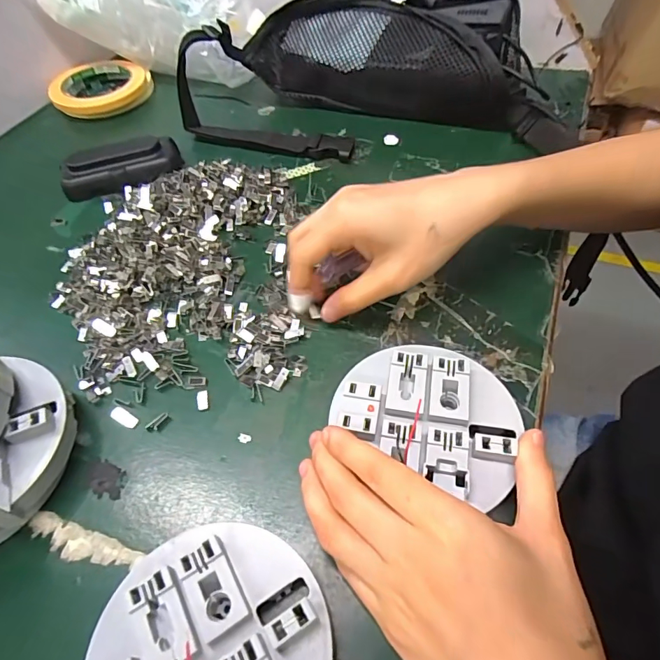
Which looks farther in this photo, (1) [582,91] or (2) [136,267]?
(1) [582,91]

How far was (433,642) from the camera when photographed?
0.171m

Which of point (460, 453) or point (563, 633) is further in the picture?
point (460, 453)

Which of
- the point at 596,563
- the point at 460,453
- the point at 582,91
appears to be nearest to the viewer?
the point at 460,453

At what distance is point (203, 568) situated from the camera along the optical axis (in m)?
0.199

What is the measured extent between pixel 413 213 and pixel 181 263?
7.21 inches

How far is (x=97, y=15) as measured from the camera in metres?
0.471

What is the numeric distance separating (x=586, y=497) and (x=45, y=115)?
25.70 inches

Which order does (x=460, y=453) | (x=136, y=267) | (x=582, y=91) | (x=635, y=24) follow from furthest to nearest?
(x=635, y=24) > (x=582, y=91) > (x=136, y=267) > (x=460, y=453)

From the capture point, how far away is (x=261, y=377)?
0.909 feet

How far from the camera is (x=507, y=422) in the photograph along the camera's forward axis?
0.239 meters

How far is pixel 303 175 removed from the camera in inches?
15.92

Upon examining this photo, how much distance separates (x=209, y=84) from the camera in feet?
1.685

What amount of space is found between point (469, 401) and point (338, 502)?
0.298ft

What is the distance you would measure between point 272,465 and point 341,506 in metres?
0.058

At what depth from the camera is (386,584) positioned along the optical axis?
18.5 centimetres

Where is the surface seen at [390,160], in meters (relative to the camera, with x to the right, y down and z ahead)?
(0.056, -0.158, 0.410)

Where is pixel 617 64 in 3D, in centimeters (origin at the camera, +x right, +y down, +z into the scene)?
(69.6, -64.2, 106.7)

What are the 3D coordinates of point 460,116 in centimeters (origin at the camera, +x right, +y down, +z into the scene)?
(12.6, -20.7, 42.7)

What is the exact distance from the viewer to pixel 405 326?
298mm

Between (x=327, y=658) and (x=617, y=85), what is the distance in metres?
1.351

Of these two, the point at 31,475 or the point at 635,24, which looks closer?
the point at 31,475

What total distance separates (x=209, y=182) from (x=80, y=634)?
317 millimetres
